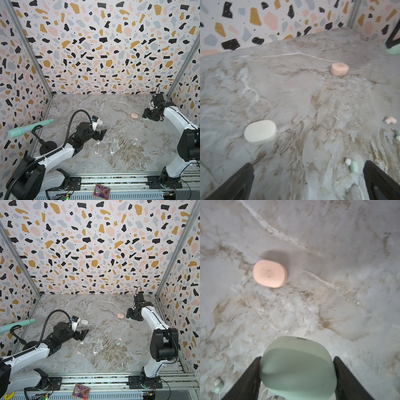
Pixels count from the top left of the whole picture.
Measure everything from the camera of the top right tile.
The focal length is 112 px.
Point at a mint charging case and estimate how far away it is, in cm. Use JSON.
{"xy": [394, 48], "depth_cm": 27.1}
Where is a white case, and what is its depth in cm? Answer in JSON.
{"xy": [260, 131], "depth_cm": 21.9}
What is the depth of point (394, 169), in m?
0.232
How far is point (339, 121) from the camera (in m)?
0.282
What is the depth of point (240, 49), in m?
0.407
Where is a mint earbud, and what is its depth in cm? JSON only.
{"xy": [354, 166], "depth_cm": 21.3}
